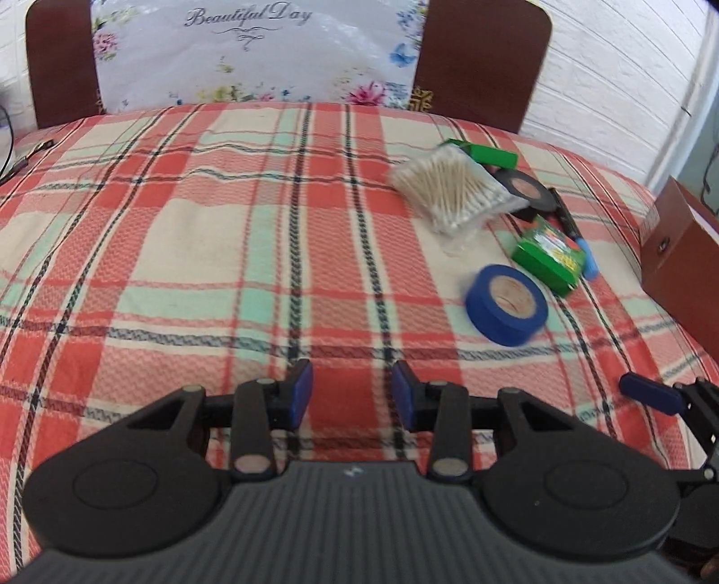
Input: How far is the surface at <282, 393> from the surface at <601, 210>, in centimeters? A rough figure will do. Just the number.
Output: 46
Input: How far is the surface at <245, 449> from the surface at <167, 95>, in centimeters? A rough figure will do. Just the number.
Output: 51
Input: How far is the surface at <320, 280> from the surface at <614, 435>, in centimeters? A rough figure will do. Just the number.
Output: 23
